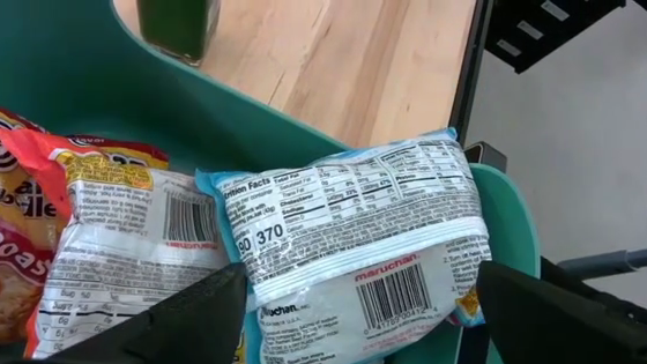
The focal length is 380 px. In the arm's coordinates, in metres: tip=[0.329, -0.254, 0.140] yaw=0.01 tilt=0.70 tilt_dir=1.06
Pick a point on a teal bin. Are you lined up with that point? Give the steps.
Teal bin: pixel (302, 127)
Where the gripper would land if it went straight down: (311, 285)
Error right in the picture ≈ 0.004 m
Error up in the picture ≈ 0.084 m
Picture right, in the arm's axes = (cos(yaw), sin(yaw)) = (cos(0.01), sin(0.01)) = (1.000, 0.010)
Picture up, in the arm's axes = (-sin(yaw), cos(yaw)) = (-0.010, 1.000)
Move = error right × picture right + error up × picture up = 0.004 × (1.000, 0.010) + 0.084 × (-0.010, 1.000) = (0.003, 0.084) m
Goal = tip + move = (0.329, -0.254) + (0.003, 0.084) = (0.332, -0.170) m
Length of the move = √(0.003² + 0.084²) = 0.084 m
Lined up (within 0.02 m)? 0.084 ≥ 0.02, so no
